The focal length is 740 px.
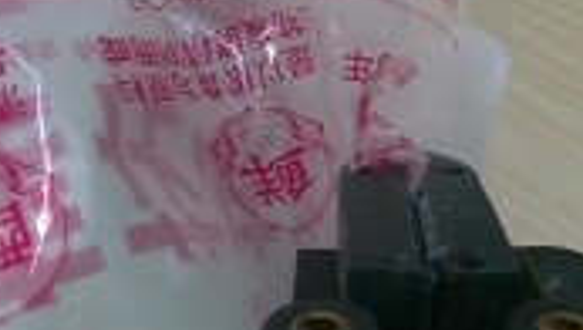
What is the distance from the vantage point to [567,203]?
0.24m

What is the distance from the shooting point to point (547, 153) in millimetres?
250

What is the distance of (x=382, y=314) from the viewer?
0.08 meters

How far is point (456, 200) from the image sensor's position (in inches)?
3.94

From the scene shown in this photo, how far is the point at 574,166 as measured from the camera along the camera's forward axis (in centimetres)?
24.4

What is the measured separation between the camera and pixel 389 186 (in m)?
0.11

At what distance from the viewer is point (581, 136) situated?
25.0 cm

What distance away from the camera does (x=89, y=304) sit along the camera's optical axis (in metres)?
0.12

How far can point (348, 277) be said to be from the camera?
0.273 feet

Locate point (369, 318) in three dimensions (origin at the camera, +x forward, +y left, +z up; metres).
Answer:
(0.075, -0.008, -0.016)
